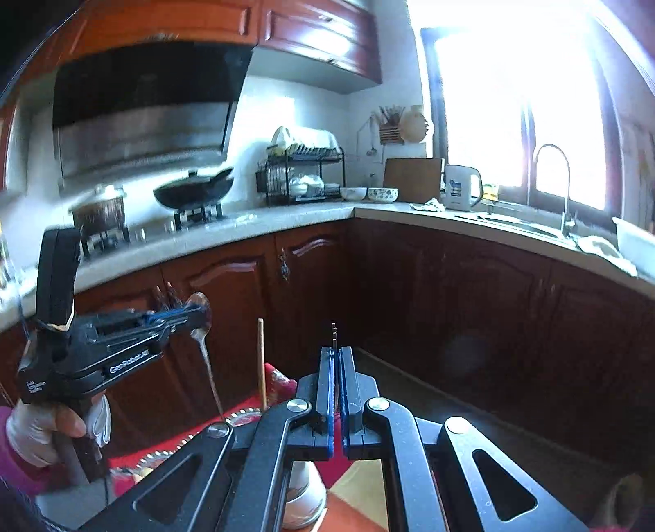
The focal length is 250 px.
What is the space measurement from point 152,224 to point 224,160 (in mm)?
468

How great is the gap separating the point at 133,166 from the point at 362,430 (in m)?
1.261

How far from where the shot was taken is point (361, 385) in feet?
0.305

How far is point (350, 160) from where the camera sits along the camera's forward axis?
5.271 ft

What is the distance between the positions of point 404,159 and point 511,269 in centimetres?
100.0

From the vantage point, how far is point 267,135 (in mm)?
1198

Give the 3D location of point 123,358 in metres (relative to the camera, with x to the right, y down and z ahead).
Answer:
(-0.124, 0.041, 0.111)

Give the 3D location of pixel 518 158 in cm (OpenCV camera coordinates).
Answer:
(99.8, -70.0, 91.4)

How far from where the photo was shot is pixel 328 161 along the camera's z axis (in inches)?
53.53

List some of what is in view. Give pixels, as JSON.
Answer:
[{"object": "spoon", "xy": [199, 335]}]

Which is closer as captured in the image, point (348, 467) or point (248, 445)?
point (248, 445)

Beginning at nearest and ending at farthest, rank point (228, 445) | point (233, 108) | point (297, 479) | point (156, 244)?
point (228, 445)
point (297, 479)
point (156, 244)
point (233, 108)

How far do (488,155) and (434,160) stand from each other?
12.80 inches

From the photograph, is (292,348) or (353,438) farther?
(292,348)

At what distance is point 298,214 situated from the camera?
0.853m

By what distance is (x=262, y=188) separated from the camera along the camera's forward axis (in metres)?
1.271

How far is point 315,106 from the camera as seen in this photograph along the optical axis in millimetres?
1341

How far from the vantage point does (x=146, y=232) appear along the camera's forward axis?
0.717 m
